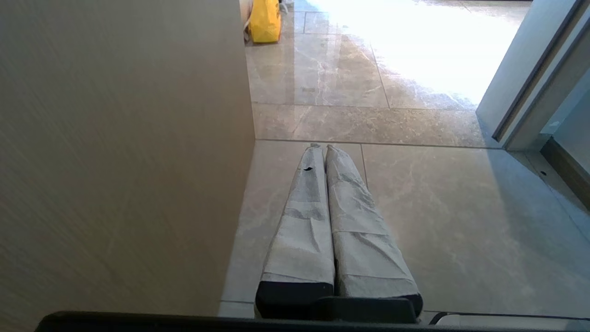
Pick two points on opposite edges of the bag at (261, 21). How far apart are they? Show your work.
Physical span ≈ 17.8 cm
Opposite edges: (250, 21), (280, 21)
Span in pixels = 280 − 250 = 30 px
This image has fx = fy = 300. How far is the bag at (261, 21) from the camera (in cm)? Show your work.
Distance from the camera = focal length × physical span ÷ span in pixels = 300 × 17.8 ÷ 30 = 178.0 cm
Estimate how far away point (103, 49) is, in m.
0.282
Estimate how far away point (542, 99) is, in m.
0.964
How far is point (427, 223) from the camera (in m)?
0.890
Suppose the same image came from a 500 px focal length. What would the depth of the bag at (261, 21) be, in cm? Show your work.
Distance from the camera = focal length × physical span ÷ span in pixels = 500 × 17.8 ÷ 30 = 296.7 cm
